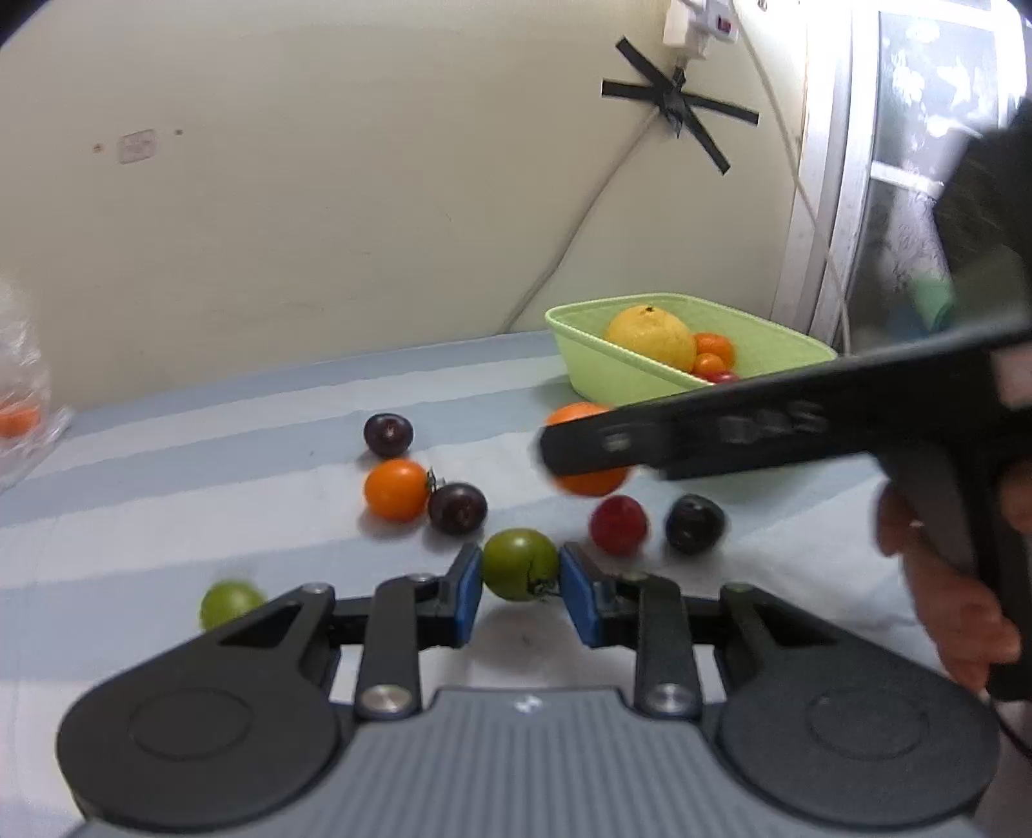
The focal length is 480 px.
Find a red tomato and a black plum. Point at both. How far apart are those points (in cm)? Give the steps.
Red tomato: at (618, 523), depth ~ 19.3 cm
Black plum: at (694, 523), depth ~ 19.4 cm
Offset across the image ~ 3.4 cm
Depth offset = 19.4 - 19.3 = 0.1 cm
Total distance = sqrt(offset across the image**2 + depth offset**2) = sqrt(3.4**2 + 0.1**2) = 3.4 cm
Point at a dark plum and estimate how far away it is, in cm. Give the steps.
Pixel: (457, 508)
Edges: (427, 510), (487, 510)
Apparent span = 487 - 427 = 60 px
Real span ~ 2.6 cm
Distance = focal length * real span / apparent span = 480 * 2.6 / 60 = 20.8 cm
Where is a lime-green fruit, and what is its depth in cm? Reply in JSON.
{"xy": [228, 602], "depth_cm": 13.6}
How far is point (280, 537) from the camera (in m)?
0.198
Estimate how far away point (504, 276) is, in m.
0.433
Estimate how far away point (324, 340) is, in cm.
38.7
